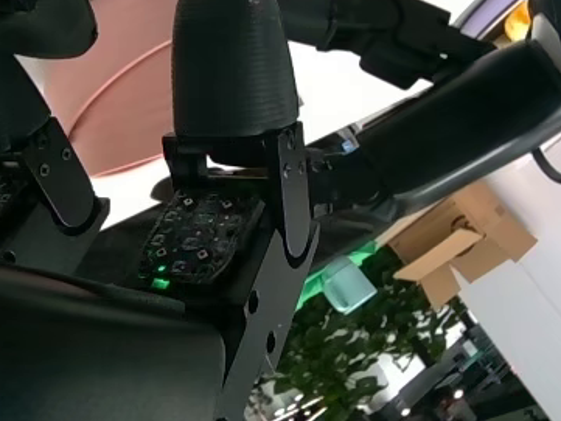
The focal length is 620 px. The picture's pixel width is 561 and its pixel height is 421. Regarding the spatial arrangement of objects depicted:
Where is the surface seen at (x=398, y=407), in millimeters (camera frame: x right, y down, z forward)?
(802, 1349, 4324)

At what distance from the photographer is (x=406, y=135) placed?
0.251 m

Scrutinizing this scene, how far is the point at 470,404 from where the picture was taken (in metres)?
4.201

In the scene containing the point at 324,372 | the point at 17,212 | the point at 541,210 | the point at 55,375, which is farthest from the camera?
the point at 324,372

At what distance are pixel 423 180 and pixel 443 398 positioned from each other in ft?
14.189

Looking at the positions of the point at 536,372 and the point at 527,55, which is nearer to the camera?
the point at 527,55

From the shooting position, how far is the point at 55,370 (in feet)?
0.221

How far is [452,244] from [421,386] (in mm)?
2479

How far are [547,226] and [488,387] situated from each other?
236.1 centimetres

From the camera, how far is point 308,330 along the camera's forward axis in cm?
316.0

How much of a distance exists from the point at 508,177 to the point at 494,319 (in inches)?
21.00

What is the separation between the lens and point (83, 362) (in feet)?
0.232

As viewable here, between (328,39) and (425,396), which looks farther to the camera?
(425,396)

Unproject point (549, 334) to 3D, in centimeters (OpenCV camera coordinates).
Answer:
(92.7, 42.8, 219.7)

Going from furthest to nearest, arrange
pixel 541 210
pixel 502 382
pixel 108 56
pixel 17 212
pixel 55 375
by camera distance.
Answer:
pixel 502 382, pixel 541 210, pixel 108 56, pixel 17 212, pixel 55 375

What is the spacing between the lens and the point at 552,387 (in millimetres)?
2246

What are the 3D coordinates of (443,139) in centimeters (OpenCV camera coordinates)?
(6.4, -2.8, 24.5)

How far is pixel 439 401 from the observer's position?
4.256 m

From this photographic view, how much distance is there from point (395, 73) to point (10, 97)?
0.200 meters

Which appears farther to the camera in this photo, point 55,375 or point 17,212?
point 17,212

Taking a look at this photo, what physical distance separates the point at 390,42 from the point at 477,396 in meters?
4.294

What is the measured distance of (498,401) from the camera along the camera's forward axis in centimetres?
411.9

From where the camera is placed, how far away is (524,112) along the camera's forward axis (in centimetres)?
23.7
